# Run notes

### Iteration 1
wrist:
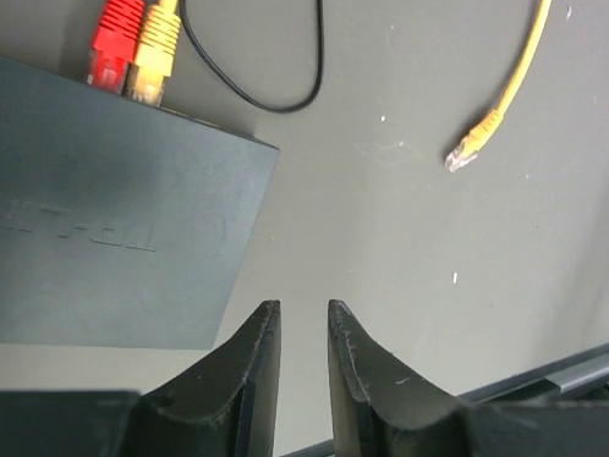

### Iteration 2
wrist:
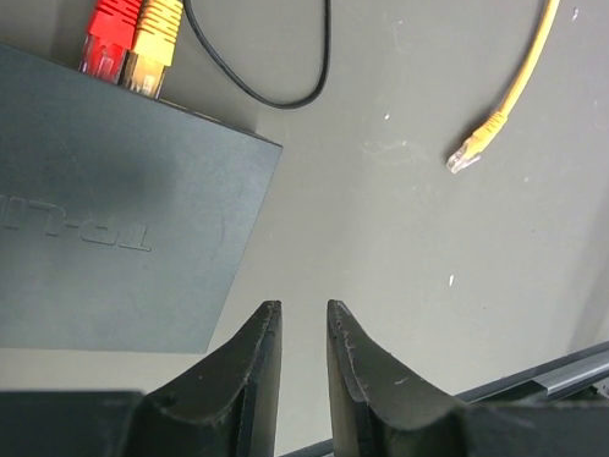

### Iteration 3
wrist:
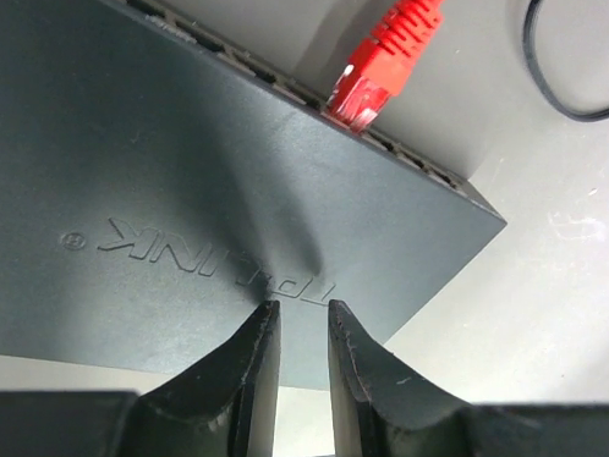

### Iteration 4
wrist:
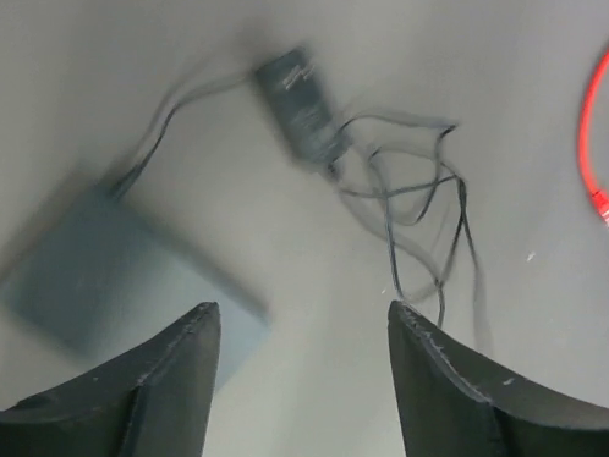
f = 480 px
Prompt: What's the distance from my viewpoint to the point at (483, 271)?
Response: Approx. 43.9 centimeters

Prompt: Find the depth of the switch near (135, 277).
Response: Approx. 31.1 centimeters

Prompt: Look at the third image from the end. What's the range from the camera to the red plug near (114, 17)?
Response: Approx. 15.6 centimeters

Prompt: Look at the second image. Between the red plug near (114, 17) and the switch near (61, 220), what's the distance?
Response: Approx. 6.9 centimeters

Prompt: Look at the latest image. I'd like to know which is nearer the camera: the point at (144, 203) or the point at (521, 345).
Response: The point at (144, 203)

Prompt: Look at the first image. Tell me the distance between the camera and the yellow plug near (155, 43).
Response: Approx. 17.6 centimeters

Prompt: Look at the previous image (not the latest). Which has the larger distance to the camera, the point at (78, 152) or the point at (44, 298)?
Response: The point at (44, 298)

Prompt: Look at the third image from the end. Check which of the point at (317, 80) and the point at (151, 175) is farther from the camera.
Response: The point at (317, 80)

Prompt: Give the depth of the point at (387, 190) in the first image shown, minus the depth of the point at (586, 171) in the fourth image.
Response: -17.3 centimeters

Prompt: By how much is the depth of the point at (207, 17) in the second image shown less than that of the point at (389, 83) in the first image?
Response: 6.9 centimeters

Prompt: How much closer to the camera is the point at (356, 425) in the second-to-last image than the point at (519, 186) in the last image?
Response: 36.7 centimeters

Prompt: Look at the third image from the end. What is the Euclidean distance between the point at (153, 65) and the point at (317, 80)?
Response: Approx. 8.1 centimeters

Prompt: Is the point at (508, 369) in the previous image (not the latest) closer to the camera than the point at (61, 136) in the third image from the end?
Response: No

